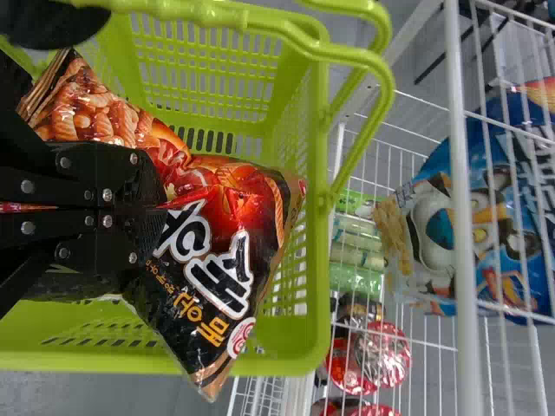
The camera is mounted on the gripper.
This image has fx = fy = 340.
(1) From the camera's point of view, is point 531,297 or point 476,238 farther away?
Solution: That's point 476,238.
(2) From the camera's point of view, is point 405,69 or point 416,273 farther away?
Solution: That's point 405,69.
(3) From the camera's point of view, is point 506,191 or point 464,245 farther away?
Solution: That's point 506,191.
